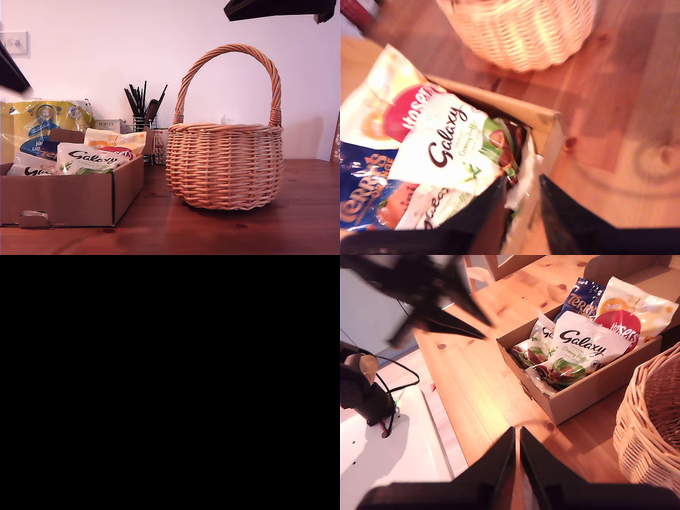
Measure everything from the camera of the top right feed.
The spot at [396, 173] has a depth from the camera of twenty-three centimetres.
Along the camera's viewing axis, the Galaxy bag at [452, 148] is twenty-five centimetres out.
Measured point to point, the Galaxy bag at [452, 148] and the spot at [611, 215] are eighteen centimetres apart.
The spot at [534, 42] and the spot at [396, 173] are twenty centimetres apart.
